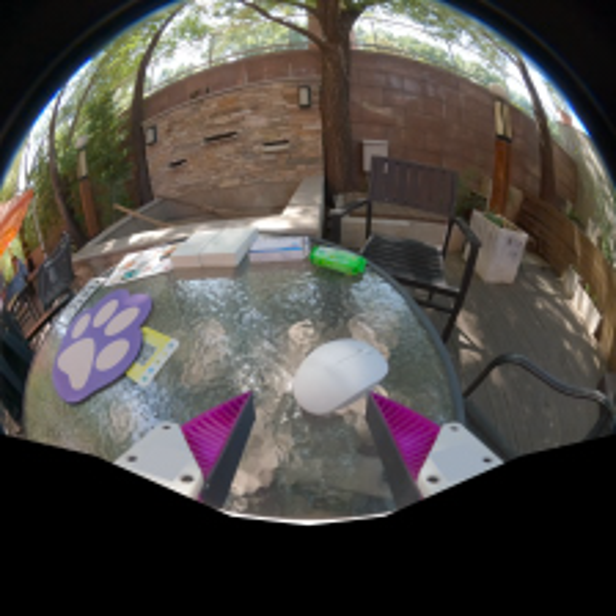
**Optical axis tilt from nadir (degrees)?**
50

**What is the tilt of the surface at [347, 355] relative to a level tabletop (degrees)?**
6

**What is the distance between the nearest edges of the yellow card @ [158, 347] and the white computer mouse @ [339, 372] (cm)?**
16

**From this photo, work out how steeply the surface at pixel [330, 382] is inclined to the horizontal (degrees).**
29

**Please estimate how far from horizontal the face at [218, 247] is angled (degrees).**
2

